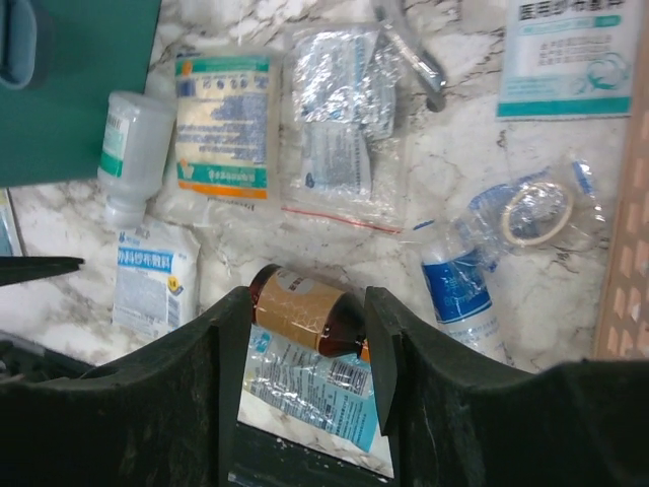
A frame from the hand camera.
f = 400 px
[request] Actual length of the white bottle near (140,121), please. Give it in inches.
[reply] About 4.0 in.
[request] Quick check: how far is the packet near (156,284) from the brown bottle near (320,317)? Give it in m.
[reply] About 0.166 m.
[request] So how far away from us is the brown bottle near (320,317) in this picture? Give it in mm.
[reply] About 243 mm.
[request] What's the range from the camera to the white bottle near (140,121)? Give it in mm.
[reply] About 274 mm.
